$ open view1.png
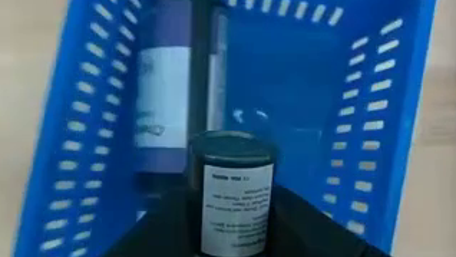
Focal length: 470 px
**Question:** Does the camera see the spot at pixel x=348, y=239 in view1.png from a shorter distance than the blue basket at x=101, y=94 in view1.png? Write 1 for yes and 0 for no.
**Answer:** 1

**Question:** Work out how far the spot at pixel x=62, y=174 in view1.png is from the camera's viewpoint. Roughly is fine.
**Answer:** 156 millimetres

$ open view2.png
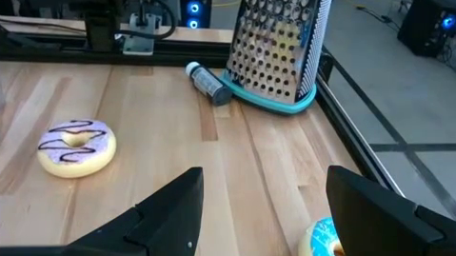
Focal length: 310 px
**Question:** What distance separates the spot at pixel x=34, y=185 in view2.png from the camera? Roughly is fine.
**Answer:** 335 millimetres

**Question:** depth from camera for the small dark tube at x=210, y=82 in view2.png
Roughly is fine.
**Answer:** 483 millimetres

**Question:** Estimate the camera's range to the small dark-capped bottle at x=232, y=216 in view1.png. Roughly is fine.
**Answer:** 93 millimetres

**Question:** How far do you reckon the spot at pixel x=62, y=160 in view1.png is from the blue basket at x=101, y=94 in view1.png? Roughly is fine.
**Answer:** 33 millimetres

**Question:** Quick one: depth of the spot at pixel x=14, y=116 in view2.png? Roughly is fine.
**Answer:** 419 millimetres

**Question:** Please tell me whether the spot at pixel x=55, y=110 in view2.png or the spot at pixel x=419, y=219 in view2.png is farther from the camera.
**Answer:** the spot at pixel x=55, y=110 in view2.png

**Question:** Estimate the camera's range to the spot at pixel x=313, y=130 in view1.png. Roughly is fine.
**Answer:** 207 millimetres

